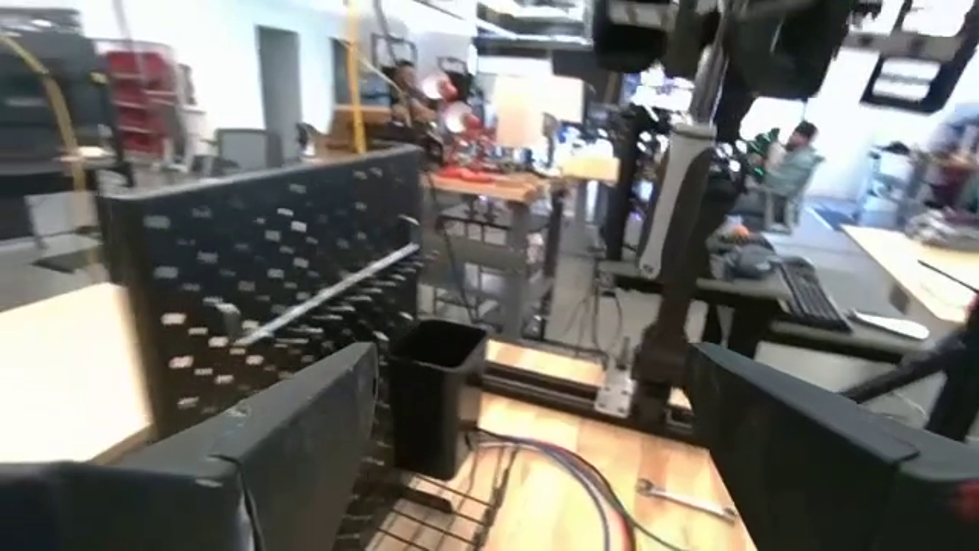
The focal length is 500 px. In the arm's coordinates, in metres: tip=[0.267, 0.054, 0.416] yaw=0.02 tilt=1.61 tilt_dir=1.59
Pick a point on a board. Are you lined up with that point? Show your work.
Board: at (262, 291)
Where the gripper would land if lowered straight down: below the image
Gap right in the image ≈ -0.152 m
Gap up in the image ≈ 0.195 m
Image right, in the arm's axes = (cos(yaw), sin(yaw)) = (cos(0.02), sin(0.02)) = (1.000, 0.020)
Image up, in the arm's axes = (-sin(yaw), cos(yaw)) = (-0.020, 1.000)
Move = gap right × image right + gap up × image up = -0.152 × (1.000, 0.020) + 0.195 × (-0.020, 1.000) = (-0.156, 0.192) m
Goal = tip + move = (0.267, 0.054) + (-0.156, 0.192) = (0.111, 0.246) m
Distance to move = √((-0.156)² + 0.192²) = 0.247 m
Lined up (within 0.02 m)? 0.247 ≥ 0.02, so no
